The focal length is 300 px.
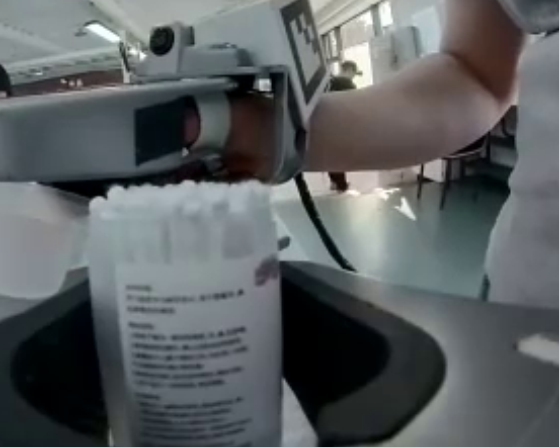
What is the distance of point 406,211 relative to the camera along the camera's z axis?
252.6cm

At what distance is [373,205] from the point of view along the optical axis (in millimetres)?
2732

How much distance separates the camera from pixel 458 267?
5.772 feet

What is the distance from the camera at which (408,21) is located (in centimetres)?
318.3

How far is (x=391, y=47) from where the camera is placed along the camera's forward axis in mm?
3075

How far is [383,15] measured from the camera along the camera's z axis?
3.94 metres

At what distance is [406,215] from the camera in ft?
8.05

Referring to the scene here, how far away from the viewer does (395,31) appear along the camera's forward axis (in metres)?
2.95
